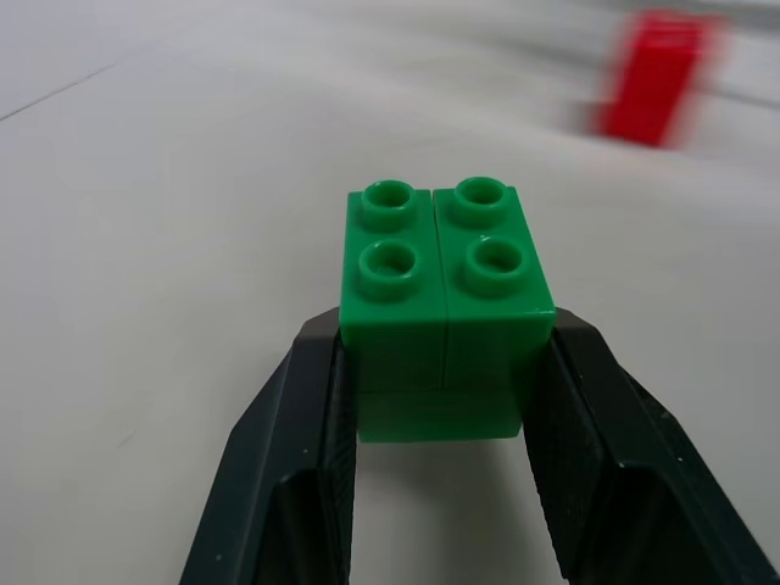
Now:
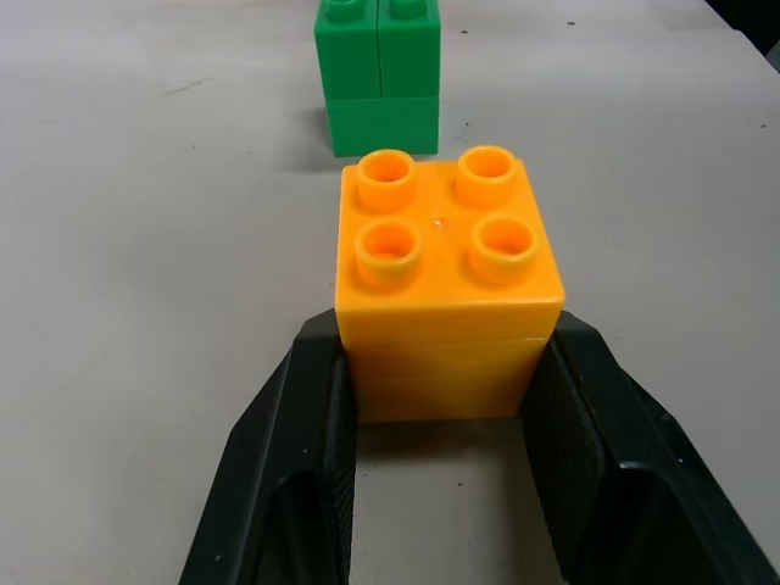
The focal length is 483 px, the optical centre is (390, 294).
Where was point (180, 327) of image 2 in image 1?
hidden
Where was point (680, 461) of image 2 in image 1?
on the gripper
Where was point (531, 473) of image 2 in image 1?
on the gripper
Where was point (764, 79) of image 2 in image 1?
out of view
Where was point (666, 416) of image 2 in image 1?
on the gripper
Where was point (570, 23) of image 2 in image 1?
out of view
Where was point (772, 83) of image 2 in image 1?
out of view
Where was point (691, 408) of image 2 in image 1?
out of view
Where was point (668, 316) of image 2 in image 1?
out of view
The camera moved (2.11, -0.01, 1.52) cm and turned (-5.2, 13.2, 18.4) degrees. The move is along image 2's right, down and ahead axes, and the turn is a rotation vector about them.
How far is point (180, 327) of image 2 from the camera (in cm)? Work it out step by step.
Match in image 1: hidden, so can't triangulate
Depth ≈ 11.1 cm
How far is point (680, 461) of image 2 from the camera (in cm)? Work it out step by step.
Match in image 1: it moves with the camera, so can't triangulate
Depth ≈ 6.0 cm
